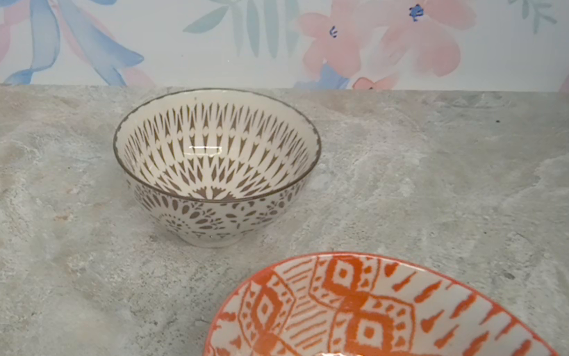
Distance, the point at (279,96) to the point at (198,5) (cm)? 10.9 centimetres
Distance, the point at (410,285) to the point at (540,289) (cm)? 12.0 centimetres
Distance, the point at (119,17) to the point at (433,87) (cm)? 30.4 centimetres
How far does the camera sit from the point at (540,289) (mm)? 293 millimetres
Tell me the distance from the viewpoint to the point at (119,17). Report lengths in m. 0.437 metres
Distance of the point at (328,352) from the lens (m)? 0.211 metres
